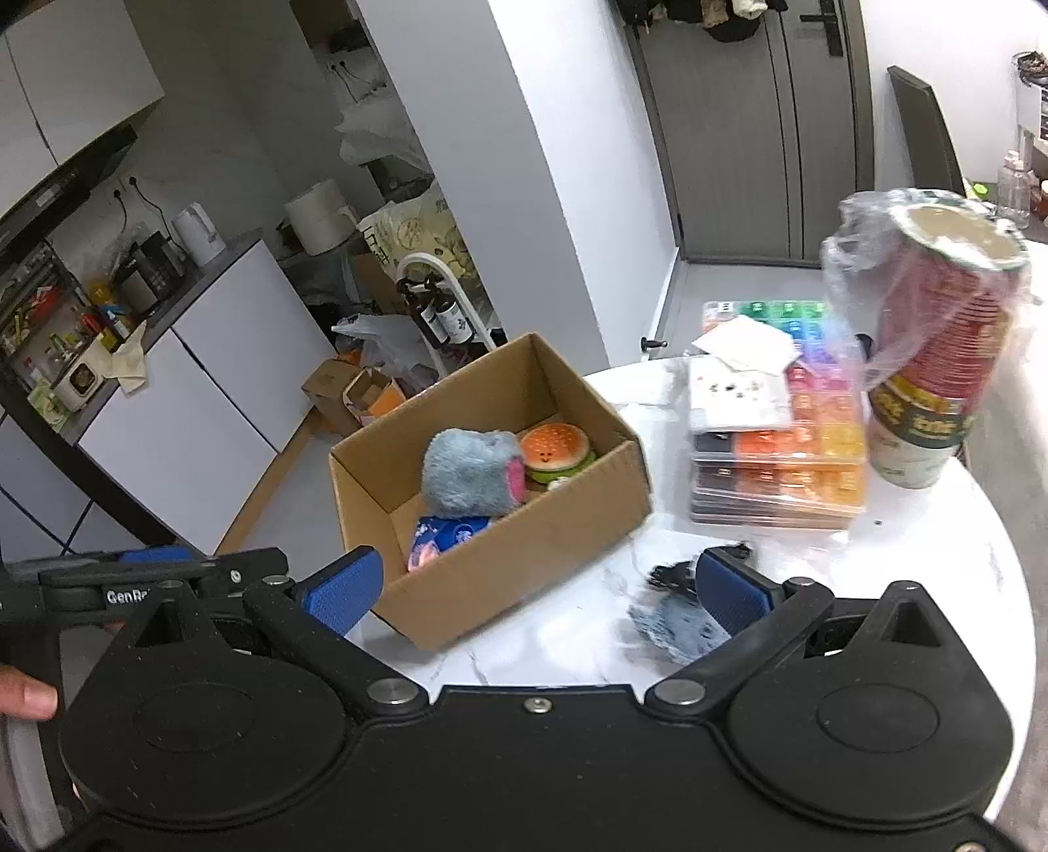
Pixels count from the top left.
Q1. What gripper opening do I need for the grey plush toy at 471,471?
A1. about 7.6 centimeters

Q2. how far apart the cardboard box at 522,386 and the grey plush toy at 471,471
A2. about 11.2 centimeters

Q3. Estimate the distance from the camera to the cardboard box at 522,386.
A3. about 42.3 centimeters

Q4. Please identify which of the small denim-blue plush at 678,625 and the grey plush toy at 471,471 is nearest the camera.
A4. the small denim-blue plush

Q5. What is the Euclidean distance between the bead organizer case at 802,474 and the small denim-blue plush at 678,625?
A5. about 13.1 centimeters

